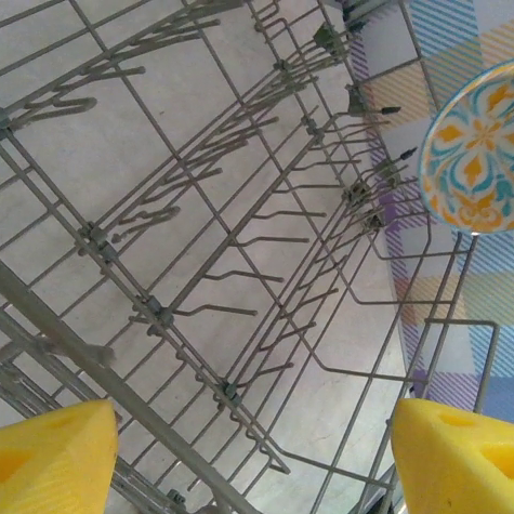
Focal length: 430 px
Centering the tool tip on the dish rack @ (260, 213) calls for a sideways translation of 1.2 cm right.
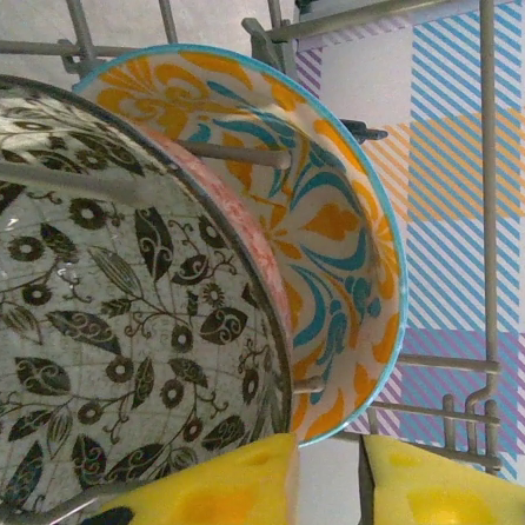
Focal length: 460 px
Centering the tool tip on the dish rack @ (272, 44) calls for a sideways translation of 2.2 cm left.
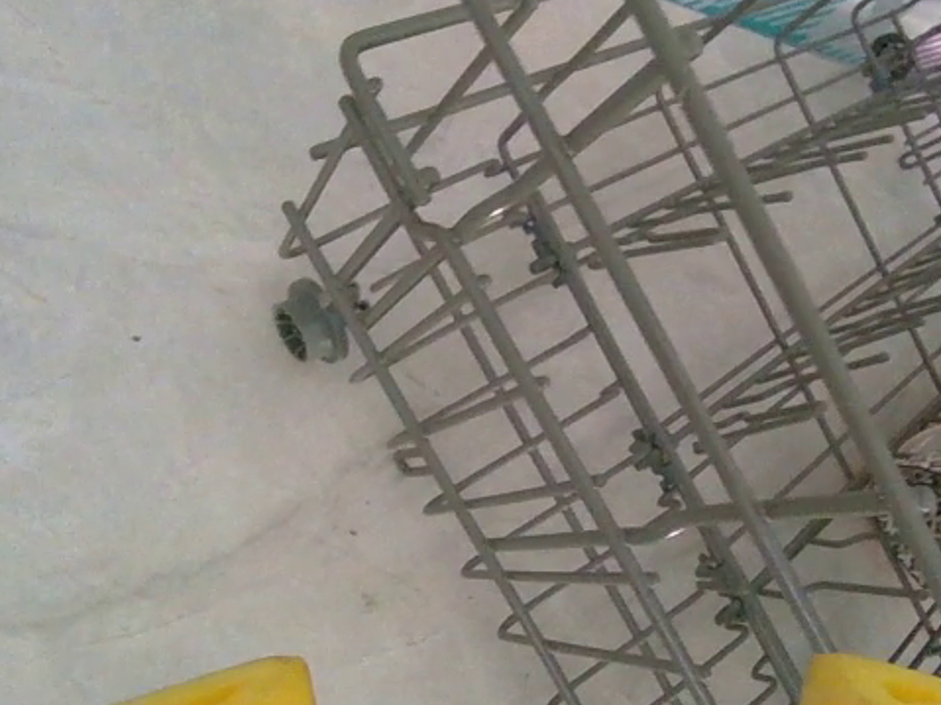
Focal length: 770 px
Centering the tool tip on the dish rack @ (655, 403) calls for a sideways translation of 5.6 cm right.
